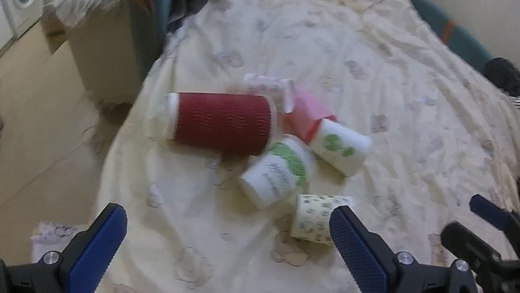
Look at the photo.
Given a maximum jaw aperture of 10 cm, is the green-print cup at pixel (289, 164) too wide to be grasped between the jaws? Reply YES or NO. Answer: NO
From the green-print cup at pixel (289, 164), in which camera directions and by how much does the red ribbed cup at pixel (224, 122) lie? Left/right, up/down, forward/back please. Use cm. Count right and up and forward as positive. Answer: [-7.7, +5.0, +0.8]
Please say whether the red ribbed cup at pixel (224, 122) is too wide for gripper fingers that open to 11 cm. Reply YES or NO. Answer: NO
